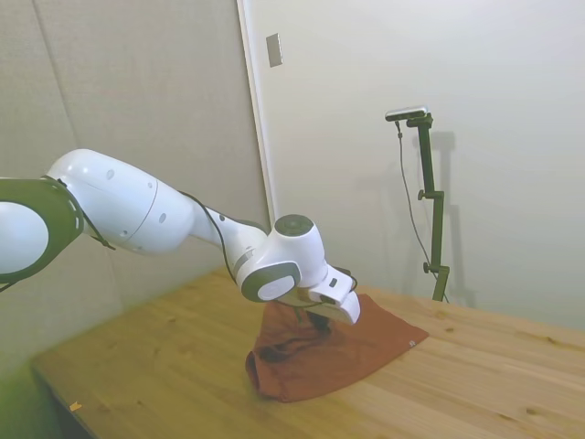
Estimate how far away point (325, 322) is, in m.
0.809
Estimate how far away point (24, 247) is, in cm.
34.9
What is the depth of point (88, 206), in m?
0.435
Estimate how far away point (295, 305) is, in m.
0.811
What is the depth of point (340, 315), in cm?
74.5
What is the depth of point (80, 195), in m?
0.429
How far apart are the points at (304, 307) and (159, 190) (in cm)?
43.5
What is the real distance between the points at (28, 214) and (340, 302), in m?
0.513
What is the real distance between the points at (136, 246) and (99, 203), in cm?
8.3
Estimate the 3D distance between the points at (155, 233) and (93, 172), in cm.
10.9
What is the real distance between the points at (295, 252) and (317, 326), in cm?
27.7
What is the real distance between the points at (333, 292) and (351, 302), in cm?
4.8
